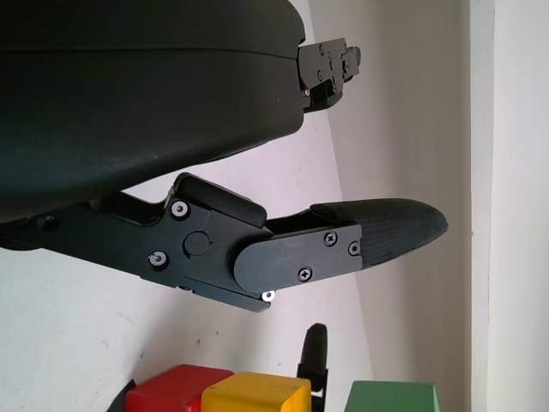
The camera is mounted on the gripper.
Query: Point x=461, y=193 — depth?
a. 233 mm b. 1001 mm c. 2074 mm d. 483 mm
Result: d
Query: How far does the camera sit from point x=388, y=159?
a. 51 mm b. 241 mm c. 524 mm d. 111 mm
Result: c
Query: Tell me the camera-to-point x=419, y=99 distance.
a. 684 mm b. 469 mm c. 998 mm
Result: b
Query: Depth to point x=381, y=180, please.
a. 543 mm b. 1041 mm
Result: a
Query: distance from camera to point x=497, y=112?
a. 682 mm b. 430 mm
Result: b
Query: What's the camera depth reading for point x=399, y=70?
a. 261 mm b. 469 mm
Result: b
